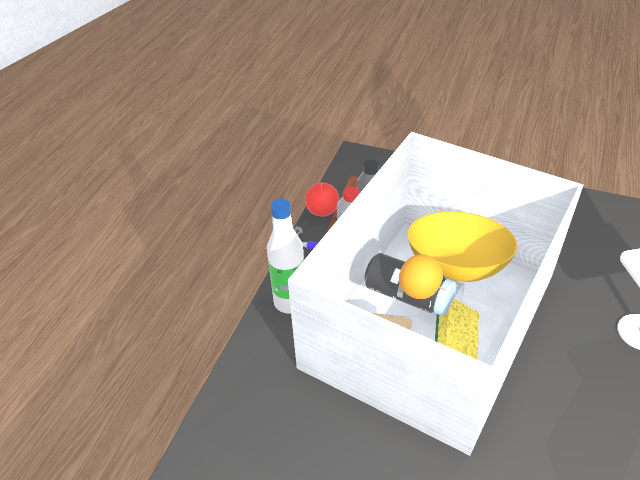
* **depth of the bottle at (283, 253):** 100.9 centimeters
* **the sponge at (459, 329) distance to camera:** 98.3 centimeters
* **depth of the jar at (389, 285):** 98.5 centimeters
* **Euclidean distance the jar at (389, 285) to the bowl at (463, 244):** 19.0 centimeters
* **depth at the bowl at (463, 244):** 109.6 centimeters
